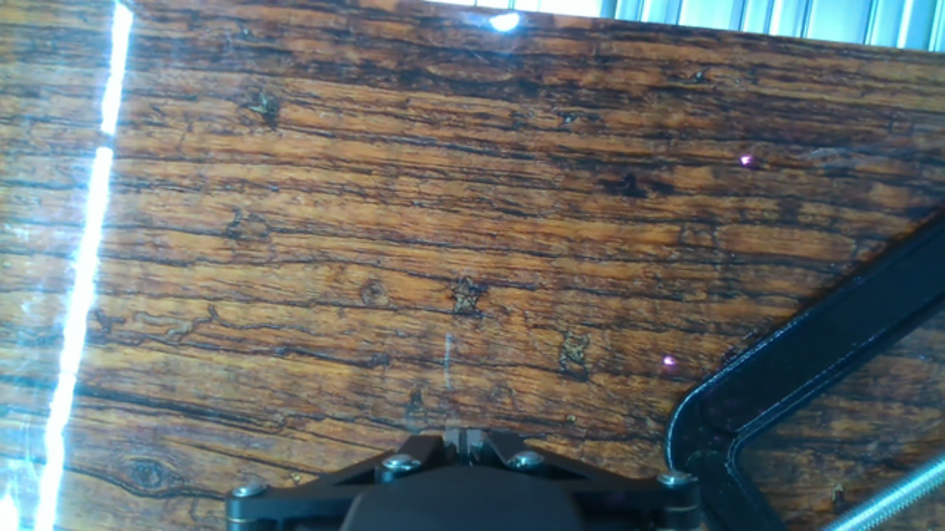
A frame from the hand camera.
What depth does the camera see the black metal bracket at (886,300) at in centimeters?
40.8 cm
